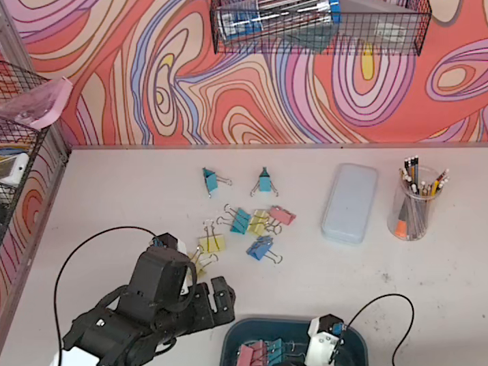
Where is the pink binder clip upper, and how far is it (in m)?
(284, 218), 1.079 m
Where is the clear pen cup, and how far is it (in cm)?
(417, 189), 93.2 cm
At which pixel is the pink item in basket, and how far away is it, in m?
(38, 106), 0.786 m
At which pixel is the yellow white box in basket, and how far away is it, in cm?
(8, 165), 75.3 cm
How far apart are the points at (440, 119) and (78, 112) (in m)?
0.867
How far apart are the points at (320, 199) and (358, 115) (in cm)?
24.1
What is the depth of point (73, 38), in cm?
103.7
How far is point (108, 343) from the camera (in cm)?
53.9
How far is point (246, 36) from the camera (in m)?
0.829
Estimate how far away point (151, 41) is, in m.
1.050
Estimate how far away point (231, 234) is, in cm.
106.4
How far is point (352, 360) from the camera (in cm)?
88.0
